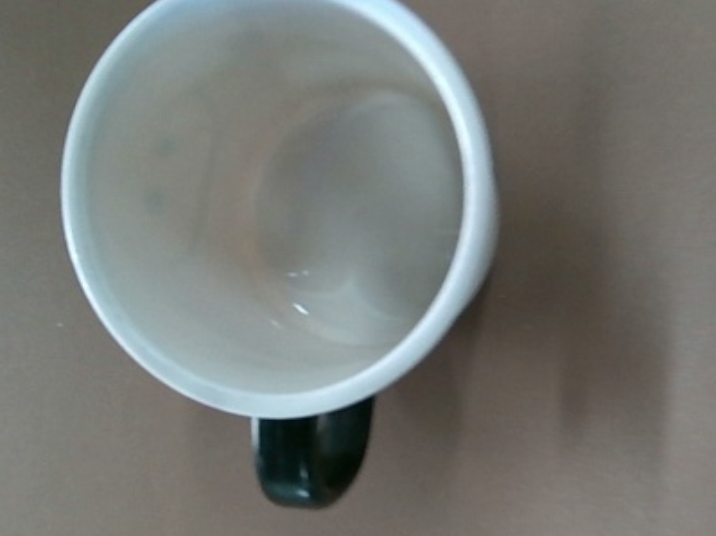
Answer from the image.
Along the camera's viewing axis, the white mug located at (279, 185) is 23 cm out.
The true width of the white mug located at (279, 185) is 10 cm.
